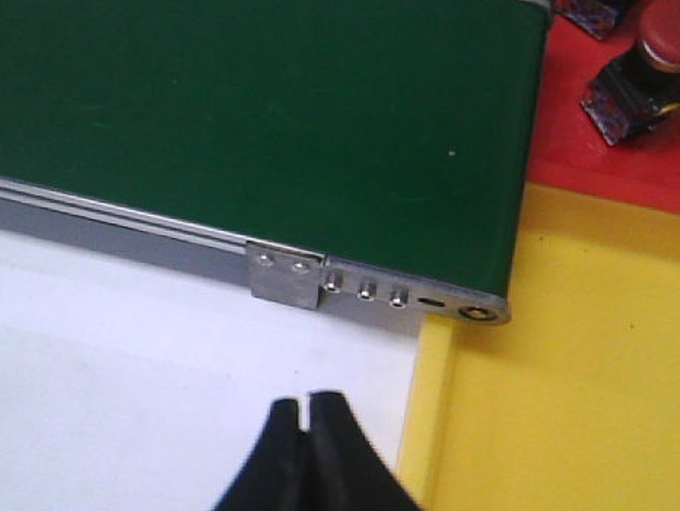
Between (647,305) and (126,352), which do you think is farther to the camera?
(647,305)

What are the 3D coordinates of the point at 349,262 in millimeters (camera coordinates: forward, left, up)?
(297, -4, -3)

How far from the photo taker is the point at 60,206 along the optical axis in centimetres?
30.7

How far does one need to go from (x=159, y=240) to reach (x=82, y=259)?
4.1 cm

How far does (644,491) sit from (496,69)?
20.4cm

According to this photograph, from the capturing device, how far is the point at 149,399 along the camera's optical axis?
1.116 ft

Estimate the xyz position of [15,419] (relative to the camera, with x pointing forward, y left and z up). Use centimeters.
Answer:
(33.3, 15.3, -7.7)

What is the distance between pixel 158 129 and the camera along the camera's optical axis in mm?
313

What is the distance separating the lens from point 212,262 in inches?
14.22

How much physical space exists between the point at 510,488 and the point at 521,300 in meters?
0.091

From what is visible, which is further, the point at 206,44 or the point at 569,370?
the point at 569,370

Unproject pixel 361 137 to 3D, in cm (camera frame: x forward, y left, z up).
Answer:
(31.9, -0.9, 5.2)

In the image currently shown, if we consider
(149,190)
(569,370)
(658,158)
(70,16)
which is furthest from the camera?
(658,158)

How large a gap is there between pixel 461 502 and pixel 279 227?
0.151 m

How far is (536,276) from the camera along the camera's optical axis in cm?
37.4

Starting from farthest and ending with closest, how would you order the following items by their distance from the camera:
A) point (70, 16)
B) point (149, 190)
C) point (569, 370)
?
point (569, 370)
point (70, 16)
point (149, 190)

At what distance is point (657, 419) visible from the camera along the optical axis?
1.153ft

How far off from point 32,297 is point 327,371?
0.498 ft

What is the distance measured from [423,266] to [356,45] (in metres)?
0.112

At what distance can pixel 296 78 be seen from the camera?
328mm

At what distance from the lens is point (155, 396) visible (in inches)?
13.42

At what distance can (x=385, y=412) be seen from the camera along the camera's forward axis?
1.135ft

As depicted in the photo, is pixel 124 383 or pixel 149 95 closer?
pixel 149 95
